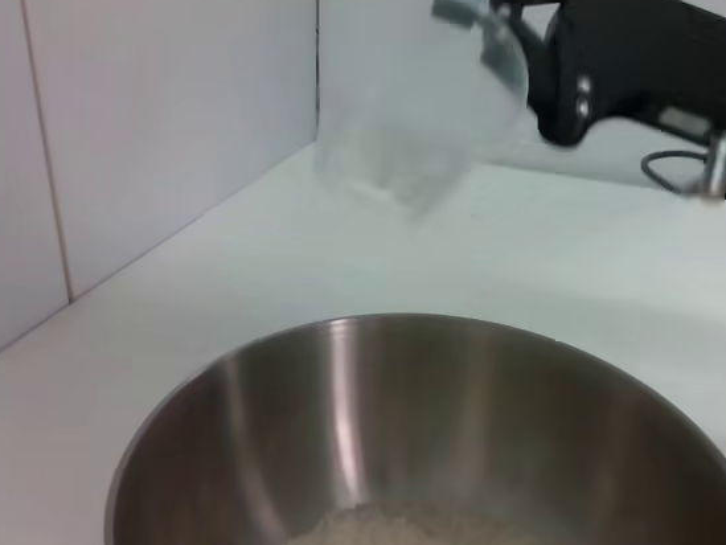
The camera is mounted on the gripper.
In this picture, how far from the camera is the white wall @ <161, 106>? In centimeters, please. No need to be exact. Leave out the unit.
61

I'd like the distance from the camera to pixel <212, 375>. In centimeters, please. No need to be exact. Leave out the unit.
34

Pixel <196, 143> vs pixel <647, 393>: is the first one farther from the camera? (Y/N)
Y

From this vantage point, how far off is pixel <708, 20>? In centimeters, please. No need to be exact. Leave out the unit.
35

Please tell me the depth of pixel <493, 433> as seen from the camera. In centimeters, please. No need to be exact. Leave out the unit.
39

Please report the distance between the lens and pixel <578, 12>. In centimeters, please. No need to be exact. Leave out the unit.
35

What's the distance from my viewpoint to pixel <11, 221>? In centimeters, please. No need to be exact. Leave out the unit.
49

